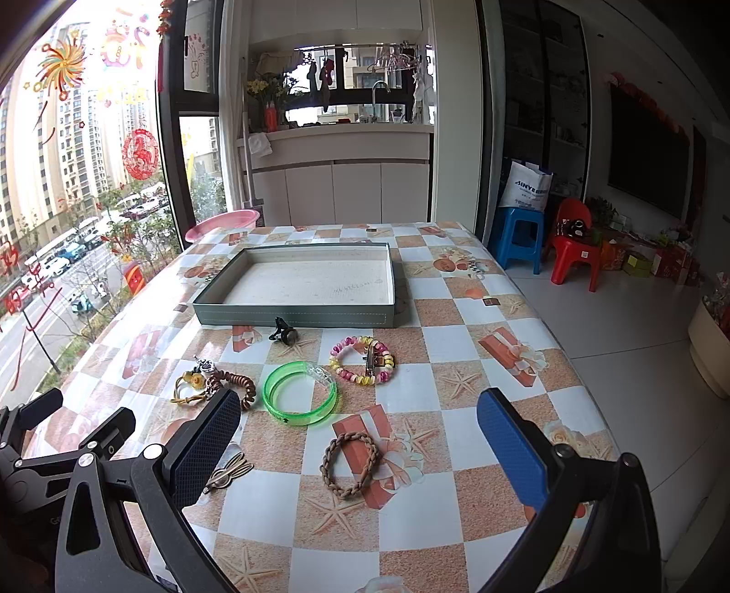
Input: Measure how much further back the red chair @ x=576, y=244 is relative to point x=182, y=182. No need to be exact. Spell it out.
Output: twenty-five centimetres
Input: Does the camera see the blue stool @ x=520, y=237 at a greater distance than the hair pin @ x=226, y=473? True or false?
Output: true
Input: Please tell me whether the black clip @ x=284, y=334 or point x=584, y=194 is farther from the camera.
Output: point x=584, y=194
Input: Distance of the empty grey tray @ x=297, y=314 from the lens? No need to be exact. Spell it out.
Output: thirty-six centimetres
Input: what is distance of point x=189, y=354 to the camera
No need to be exact. Spell it out.
Output: thirty-three centimetres
